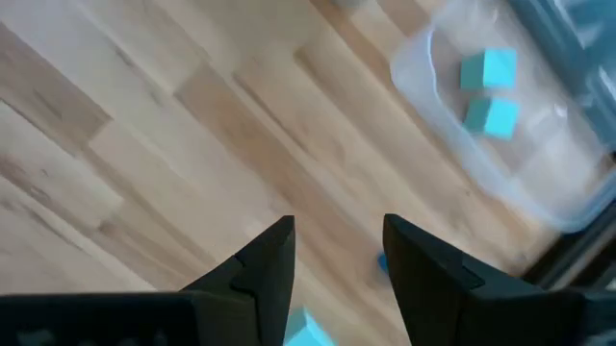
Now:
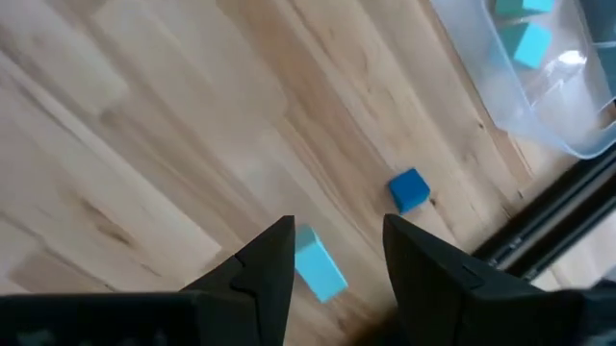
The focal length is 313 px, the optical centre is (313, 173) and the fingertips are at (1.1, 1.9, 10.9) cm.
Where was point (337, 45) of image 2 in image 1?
[311, 139]
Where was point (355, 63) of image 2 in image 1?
[330, 151]
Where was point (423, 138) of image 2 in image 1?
[408, 212]
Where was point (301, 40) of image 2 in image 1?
[278, 140]
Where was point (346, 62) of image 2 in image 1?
[322, 152]
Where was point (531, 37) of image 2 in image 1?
[498, 111]
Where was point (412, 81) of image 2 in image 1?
[389, 159]
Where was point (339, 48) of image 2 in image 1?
[314, 142]
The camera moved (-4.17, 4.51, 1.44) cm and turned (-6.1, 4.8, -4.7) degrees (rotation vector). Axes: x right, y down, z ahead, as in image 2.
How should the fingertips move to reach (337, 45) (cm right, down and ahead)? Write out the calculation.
In image 1: (311, 139)
Lens distortion: small
Corrected for the turn = (311, 139) rotated by (6.1, -4.8, 4.7) degrees = (289, 103)
Disparity in y = 103 - 45 = 58 px
Pixels from centre = 103 - 173 = -70 px
Depth = (focal length * move down - pixels from centre * move ahead) / disparity = (313 * 4.51 - (-70) * 1.44) / 58 = (1411.63 - (-100.8)) / 58 = 1512.43 / 58 = 26.1 cm
Right of the camera = (x - centre x) * depth / focal length = (337 - 313) * 26.1 / 313 = 2.0 cm
Down from the camera = (y - centre y) * depth / focal length = (45 - 173) * 26.1 / 313 = -10.7 cm
Offset = (right, down, depth) - fingertips = (2.0, -10.7, 26.1) - (1.1, 1.9, 10.9) = (0.9, -12.6, 15.2) cm
Between the fingers? no
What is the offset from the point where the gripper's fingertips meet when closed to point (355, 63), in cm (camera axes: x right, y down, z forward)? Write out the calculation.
In image 1: (330, 151)
Lens distortion: small
Corrected for the turn = (330, 151) rotated by (6.1, -4.8, 4.7) degrees = (307, 118)
Disparity in y = 118 - 63 = 55 px
Pixels from centre = 118 - 173 = -55 px
Depth = (focal length * move down - pixels from centre * move ahead) / disparity = (313 * 4.51 - (-55) * 1.44) / 55 = (1411.63 - (-79.2)) / 55 = 1490.83 / 55 = 27.1 cm
Right of the camera = (x - centre x) * depth / focal length = (355 - 313) * 27.1 / 313 = 3.6 cm
Down from the camera = (y - centre y) * depth / focal length = (63 - 173) * 27.1 / 313 = -9.5 cm
Offset = (right, down, depth) - fingertips = (3.6, -9.5, 27.1) - (1.1, 1.9, 10.9) = (2.5, -11.4, 16.2) cm
Between the fingers? no
